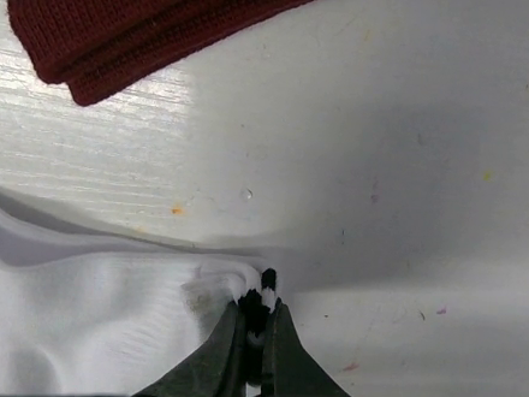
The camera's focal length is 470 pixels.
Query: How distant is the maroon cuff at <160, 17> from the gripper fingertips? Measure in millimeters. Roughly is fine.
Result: Something like 89 mm.
